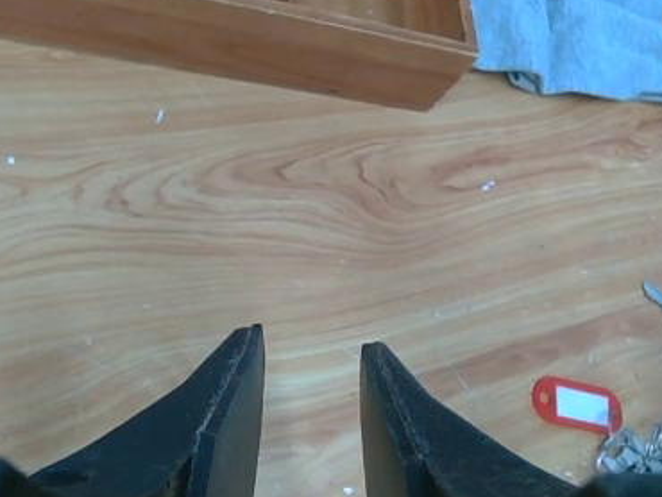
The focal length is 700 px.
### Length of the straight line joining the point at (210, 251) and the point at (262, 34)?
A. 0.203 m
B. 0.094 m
B

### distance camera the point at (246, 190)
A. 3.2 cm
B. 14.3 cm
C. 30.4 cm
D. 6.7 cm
C

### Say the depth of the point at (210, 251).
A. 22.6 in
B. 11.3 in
B

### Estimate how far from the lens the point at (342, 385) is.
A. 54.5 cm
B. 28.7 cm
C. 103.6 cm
B

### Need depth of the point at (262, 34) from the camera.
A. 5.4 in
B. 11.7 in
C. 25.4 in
B

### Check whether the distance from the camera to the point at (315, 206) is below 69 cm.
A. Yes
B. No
A

